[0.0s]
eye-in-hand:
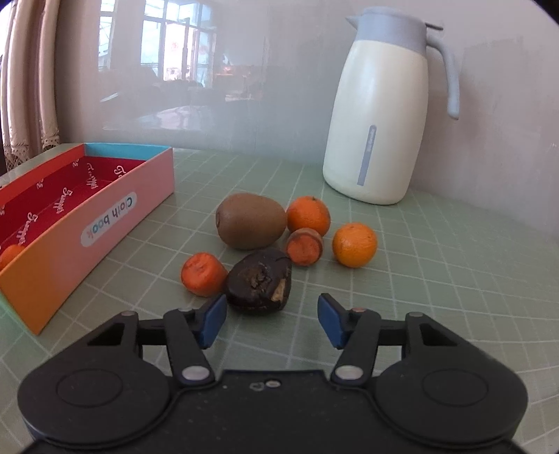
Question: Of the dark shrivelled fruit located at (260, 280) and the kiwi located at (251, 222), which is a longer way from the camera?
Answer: the kiwi

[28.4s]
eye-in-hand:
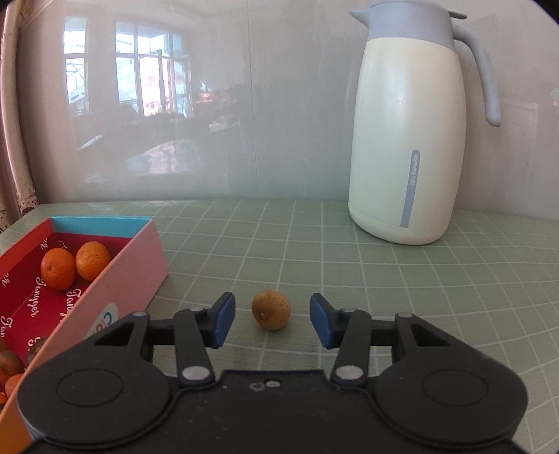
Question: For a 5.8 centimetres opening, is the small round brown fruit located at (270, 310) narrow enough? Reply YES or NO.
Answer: YES

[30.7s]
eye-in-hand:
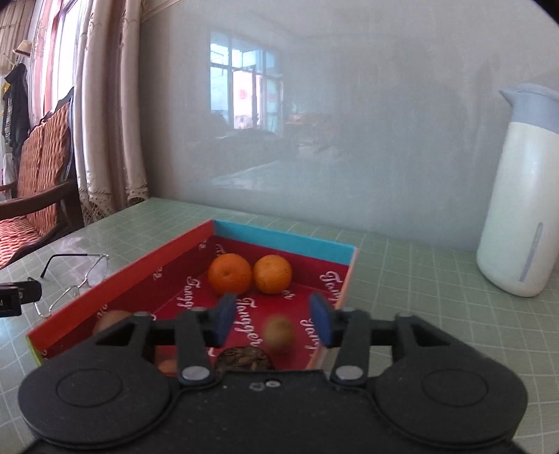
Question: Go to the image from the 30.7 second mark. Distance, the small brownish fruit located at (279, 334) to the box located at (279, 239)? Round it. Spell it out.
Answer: eleven centimetres

